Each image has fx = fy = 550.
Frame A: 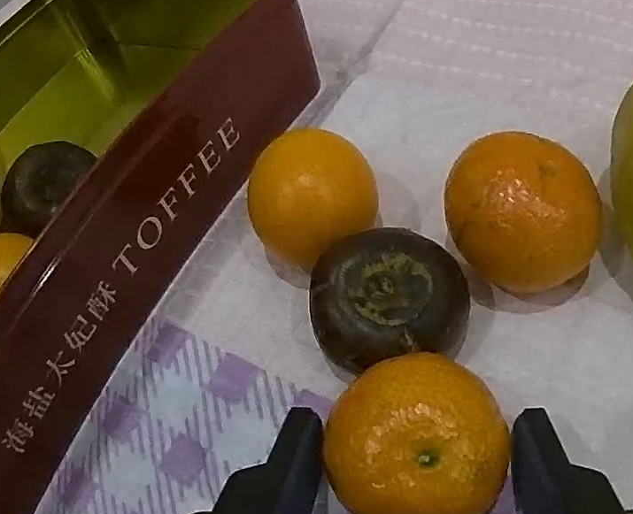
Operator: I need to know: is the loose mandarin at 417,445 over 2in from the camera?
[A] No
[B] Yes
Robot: [B] Yes
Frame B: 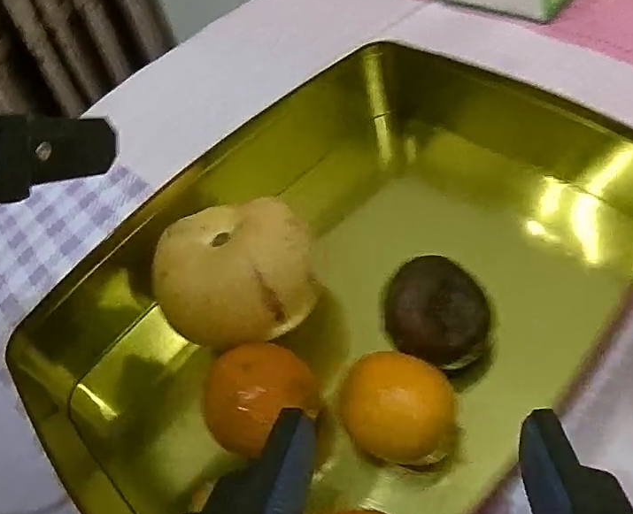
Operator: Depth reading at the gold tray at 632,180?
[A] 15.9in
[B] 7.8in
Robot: [B] 7.8in
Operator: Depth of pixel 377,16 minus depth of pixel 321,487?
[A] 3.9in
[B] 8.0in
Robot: [B] 8.0in
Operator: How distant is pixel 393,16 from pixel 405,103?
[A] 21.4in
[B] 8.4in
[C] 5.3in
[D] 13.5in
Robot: [C] 5.3in
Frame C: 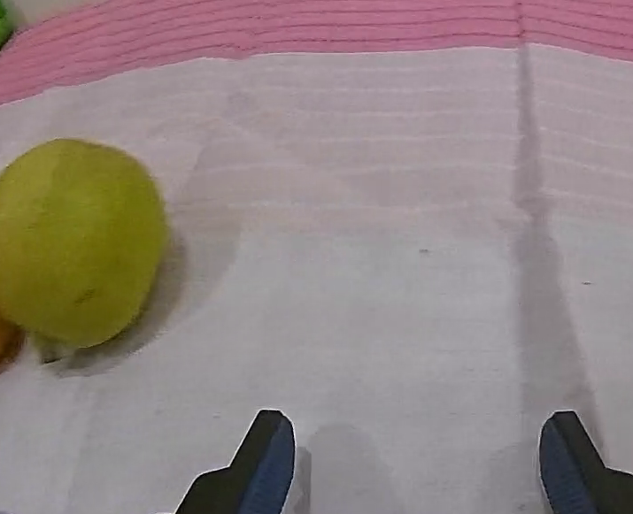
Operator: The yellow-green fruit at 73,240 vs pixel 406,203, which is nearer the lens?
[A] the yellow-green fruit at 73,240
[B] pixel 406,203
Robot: [A] the yellow-green fruit at 73,240
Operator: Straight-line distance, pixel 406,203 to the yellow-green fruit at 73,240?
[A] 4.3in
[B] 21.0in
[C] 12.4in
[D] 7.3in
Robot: [A] 4.3in
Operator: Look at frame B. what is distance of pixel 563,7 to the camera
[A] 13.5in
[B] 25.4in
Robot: [A] 13.5in
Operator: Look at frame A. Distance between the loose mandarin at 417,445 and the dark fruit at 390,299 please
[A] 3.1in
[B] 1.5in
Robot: [B] 1.5in
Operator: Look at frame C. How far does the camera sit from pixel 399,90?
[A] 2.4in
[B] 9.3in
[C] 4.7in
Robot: [B] 9.3in
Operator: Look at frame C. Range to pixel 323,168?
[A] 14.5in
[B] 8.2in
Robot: [B] 8.2in
